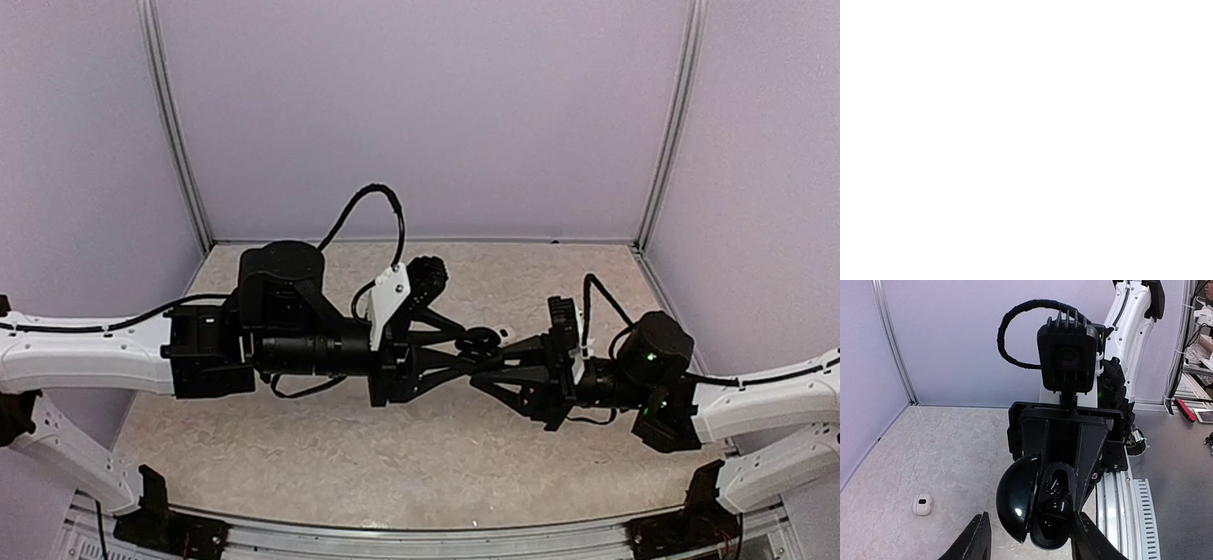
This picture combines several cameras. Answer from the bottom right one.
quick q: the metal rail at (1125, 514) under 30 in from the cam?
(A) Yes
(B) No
(A)
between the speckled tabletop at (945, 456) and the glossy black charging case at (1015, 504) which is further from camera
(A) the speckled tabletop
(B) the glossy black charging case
(A)
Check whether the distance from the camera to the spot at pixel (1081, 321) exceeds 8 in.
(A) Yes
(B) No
(B)
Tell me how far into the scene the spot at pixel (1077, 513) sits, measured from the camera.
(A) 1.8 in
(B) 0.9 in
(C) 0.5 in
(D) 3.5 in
(D)
